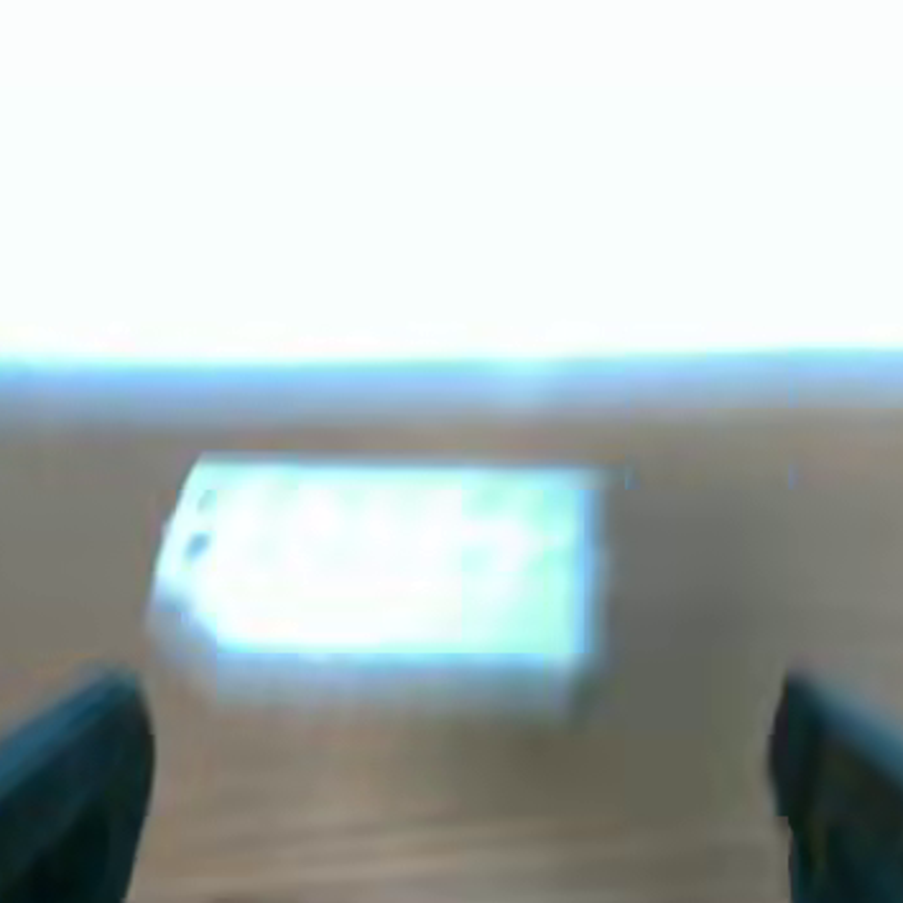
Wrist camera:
The rack seen at (x=386, y=575): left or right of the hand?
left
Find the distance between the rack seen at (x=386, y=575) and the camera. Report lengths in cm.
approximately 34.8 cm
